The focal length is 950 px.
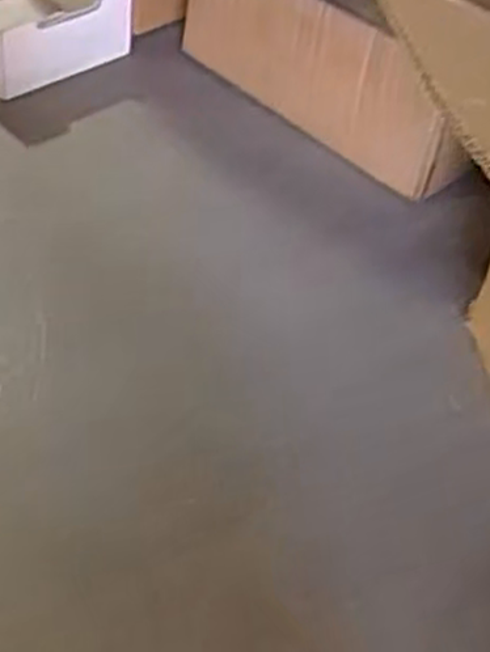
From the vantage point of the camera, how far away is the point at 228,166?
1016mm

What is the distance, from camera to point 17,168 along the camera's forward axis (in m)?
0.958

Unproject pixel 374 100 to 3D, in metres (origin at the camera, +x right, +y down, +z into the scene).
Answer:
(0.130, -0.228, 0.951)

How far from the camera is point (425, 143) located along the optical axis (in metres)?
0.917

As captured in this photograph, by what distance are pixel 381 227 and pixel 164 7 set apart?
429 millimetres

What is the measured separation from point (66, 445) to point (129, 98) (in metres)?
0.511

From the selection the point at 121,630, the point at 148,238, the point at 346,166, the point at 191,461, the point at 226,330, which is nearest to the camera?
the point at 121,630

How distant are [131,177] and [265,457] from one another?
380 millimetres

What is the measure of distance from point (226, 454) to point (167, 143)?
1.424 ft

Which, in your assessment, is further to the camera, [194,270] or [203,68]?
[203,68]

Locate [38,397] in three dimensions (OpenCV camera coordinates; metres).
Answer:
(-0.162, 0.056, 0.742)

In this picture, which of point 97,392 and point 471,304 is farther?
point 471,304

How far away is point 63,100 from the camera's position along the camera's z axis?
1.059 m

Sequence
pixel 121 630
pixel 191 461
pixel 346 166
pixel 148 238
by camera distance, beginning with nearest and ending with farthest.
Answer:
pixel 121 630
pixel 191 461
pixel 148 238
pixel 346 166

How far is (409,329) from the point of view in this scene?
841mm

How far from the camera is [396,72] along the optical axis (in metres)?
0.905

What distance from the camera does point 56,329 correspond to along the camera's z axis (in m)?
0.793

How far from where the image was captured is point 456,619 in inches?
25.72

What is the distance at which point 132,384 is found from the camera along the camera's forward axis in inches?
29.73

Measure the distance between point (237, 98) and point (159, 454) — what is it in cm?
53.6

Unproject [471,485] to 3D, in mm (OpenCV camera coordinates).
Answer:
(172, 121, 737)

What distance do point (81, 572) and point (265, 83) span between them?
620 millimetres

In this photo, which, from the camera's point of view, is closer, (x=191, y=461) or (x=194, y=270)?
(x=191, y=461)
